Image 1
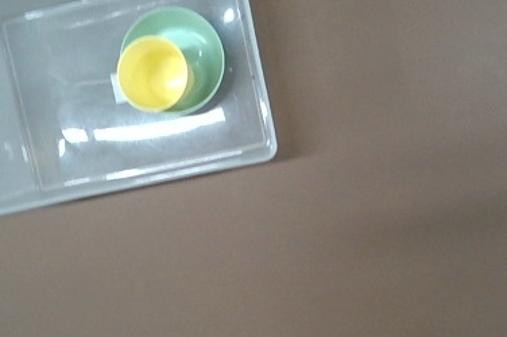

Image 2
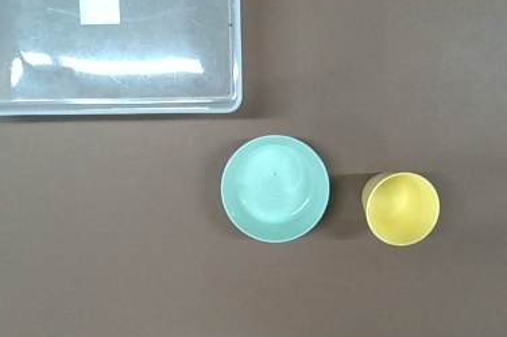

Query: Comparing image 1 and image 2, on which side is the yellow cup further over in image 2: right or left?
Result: Right
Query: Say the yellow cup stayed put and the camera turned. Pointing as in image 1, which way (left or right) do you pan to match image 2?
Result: Left
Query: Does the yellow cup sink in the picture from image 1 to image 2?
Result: Yes
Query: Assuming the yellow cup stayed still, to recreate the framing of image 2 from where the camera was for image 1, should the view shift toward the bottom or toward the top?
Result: Toward the top
